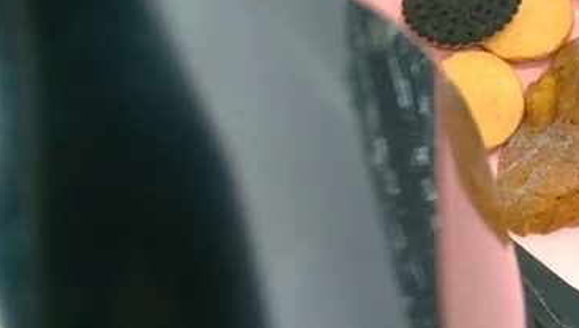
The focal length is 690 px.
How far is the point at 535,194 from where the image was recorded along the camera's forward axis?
239 mm

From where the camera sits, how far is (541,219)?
0.240 meters

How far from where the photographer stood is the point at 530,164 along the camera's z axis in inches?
9.57

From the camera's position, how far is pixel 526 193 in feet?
0.789

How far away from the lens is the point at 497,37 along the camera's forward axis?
0.268 meters

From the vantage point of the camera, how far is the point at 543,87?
0.837 feet
